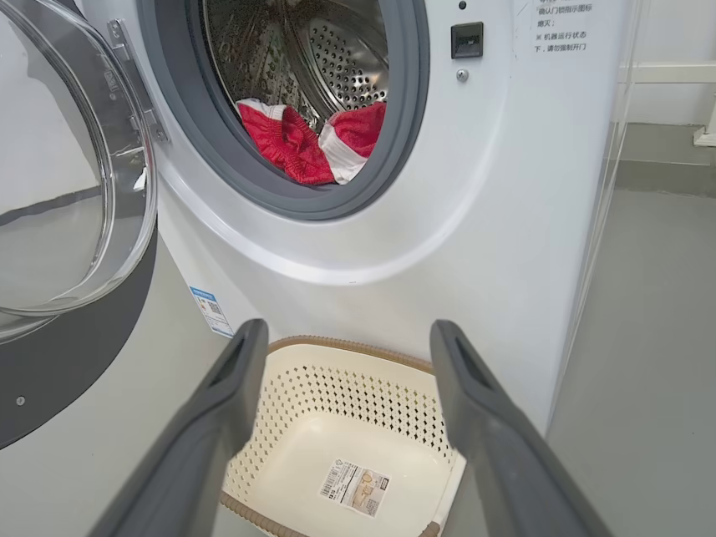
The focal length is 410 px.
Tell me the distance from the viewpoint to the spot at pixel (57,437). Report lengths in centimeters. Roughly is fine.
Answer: 64 centimeters
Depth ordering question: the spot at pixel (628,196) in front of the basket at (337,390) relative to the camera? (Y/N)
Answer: N
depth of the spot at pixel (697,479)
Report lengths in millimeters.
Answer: 455 millimeters
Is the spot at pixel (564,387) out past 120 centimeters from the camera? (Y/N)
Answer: N
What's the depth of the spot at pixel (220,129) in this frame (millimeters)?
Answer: 501 millimeters
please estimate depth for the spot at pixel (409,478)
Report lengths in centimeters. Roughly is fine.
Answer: 50 centimeters
